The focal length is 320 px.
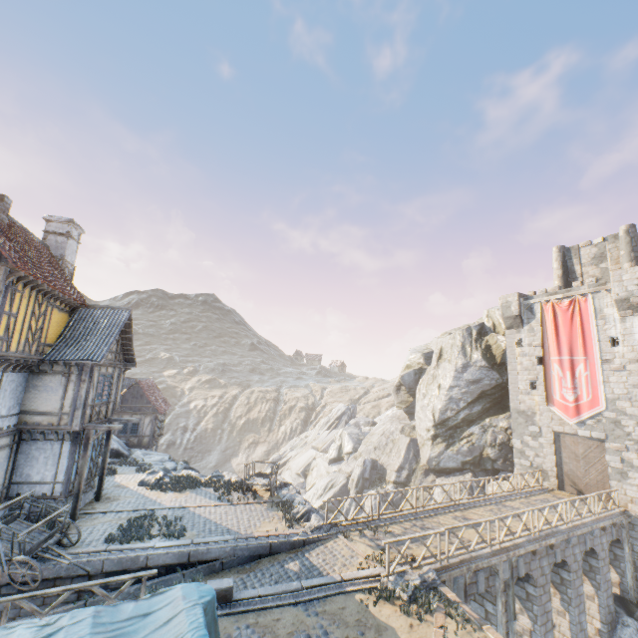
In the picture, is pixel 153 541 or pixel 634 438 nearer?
pixel 153 541

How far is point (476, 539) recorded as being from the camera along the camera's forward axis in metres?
13.1

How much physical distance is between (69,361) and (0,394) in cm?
245

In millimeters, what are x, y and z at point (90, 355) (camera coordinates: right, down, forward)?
(-10494, 1669, 14633)

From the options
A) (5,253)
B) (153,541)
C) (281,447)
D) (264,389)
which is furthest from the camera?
(264,389)

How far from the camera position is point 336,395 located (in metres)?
74.2

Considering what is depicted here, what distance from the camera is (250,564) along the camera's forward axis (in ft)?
41.7

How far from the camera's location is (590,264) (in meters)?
27.0

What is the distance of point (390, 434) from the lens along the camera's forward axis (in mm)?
39250

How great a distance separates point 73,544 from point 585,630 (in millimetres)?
23865

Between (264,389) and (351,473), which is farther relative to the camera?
(264,389)

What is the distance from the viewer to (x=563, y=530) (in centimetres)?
1588

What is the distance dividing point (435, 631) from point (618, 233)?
3091 centimetres

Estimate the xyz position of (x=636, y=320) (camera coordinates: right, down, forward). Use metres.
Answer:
(19.91, 0.09, 20.00)

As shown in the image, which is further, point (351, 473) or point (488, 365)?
point (351, 473)

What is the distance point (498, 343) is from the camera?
2998 cm

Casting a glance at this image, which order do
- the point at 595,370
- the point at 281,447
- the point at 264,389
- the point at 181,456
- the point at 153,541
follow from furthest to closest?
the point at 264,389, the point at 281,447, the point at 181,456, the point at 595,370, the point at 153,541

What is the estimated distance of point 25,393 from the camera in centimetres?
1398

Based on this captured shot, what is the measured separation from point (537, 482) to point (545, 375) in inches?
302

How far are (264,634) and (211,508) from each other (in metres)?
8.91

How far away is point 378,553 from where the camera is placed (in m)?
12.1

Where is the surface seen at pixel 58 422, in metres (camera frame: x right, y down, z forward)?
(-11.47, 4.54, 14.04)

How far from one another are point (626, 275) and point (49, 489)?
33.7m
